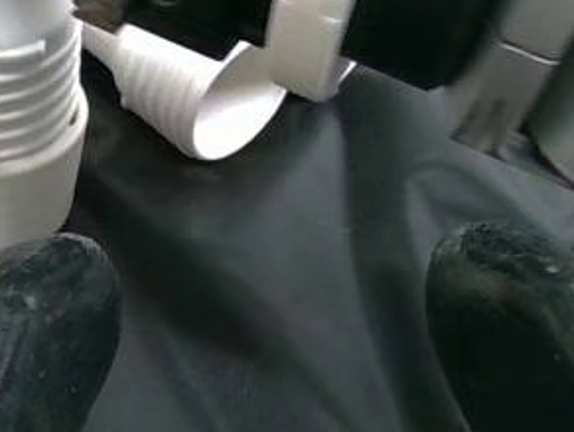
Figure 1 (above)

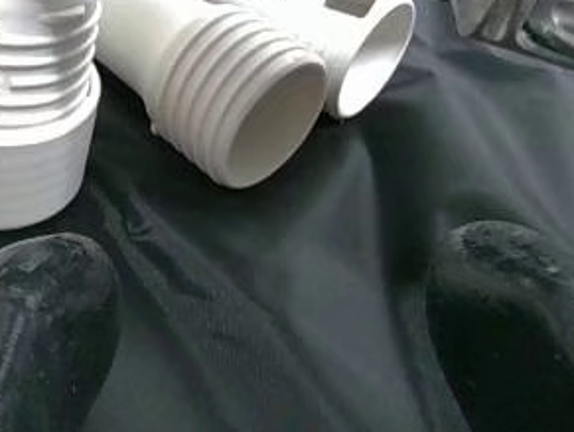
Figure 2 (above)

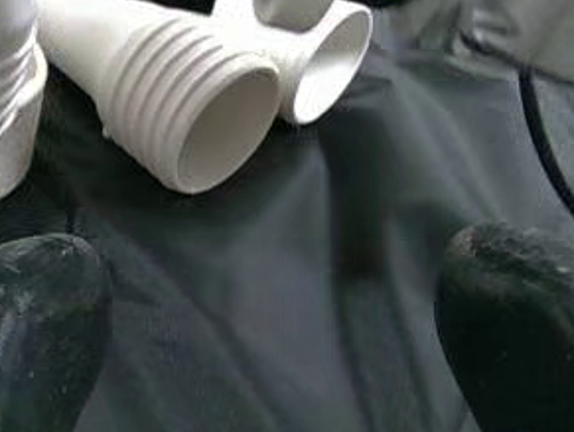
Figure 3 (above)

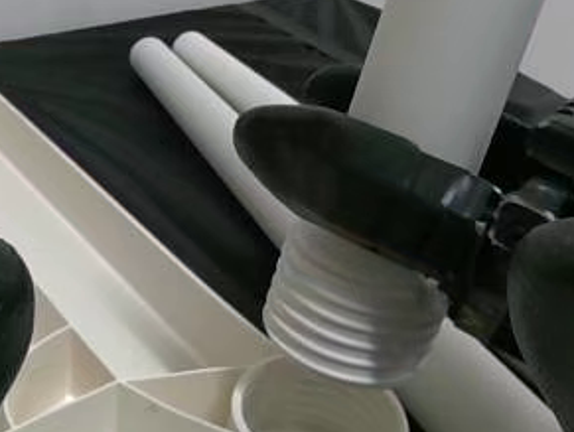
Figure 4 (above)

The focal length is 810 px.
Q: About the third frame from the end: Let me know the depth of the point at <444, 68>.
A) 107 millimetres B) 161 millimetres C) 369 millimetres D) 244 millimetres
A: C
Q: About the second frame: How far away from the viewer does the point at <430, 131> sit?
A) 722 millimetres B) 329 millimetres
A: B
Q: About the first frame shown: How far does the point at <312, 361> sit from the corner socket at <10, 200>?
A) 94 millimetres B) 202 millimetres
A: A
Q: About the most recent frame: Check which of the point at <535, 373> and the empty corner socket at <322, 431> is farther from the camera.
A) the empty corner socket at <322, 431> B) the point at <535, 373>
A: A
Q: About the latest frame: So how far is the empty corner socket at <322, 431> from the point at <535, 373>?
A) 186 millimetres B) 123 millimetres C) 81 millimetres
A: A
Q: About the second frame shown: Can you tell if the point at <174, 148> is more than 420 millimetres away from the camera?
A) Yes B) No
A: B
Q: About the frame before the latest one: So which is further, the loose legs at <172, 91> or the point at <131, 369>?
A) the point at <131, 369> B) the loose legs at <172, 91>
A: B
